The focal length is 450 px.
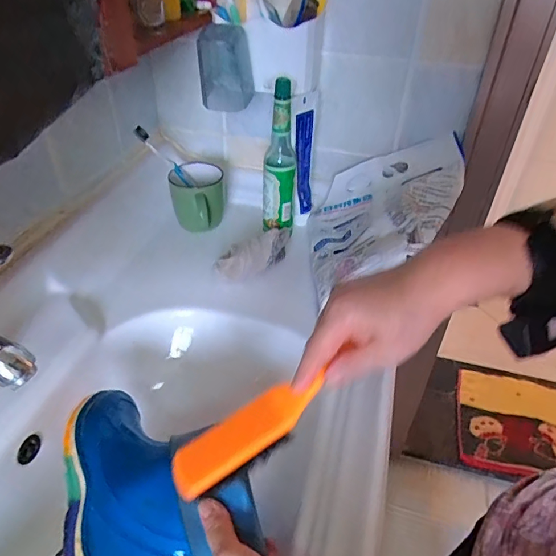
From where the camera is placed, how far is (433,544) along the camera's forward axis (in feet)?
3.64

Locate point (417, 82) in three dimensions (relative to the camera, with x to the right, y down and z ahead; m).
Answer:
(0.204, -0.285, 0.656)

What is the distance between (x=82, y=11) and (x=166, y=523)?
436 millimetres

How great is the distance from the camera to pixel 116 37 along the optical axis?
0.43 metres

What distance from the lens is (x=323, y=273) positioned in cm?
61.2

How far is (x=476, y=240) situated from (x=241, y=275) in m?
0.35

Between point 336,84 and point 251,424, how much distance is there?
545 mm

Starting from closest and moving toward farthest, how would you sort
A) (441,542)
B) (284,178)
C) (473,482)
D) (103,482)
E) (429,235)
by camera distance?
(103,482) < (429,235) < (284,178) < (441,542) < (473,482)

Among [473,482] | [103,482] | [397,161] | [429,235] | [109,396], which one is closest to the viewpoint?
[103,482]

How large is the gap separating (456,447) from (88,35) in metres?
1.30

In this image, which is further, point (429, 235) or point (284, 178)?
point (284, 178)

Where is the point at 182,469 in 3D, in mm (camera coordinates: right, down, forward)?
(-71, 142, 332)

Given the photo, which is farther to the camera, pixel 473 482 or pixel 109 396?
pixel 473 482

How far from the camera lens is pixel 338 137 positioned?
743 mm

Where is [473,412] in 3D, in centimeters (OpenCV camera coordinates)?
(59.7, 40.9, 136.8)

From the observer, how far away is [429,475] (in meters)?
1.24

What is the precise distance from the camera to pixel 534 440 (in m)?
1.30

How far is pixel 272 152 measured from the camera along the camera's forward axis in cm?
64.8

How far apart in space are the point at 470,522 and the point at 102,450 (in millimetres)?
1091

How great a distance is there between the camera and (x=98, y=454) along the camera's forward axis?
16.03 inches

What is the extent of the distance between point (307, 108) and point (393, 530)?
3.398 feet

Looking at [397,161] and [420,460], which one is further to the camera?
[420,460]

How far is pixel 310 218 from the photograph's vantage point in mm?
750
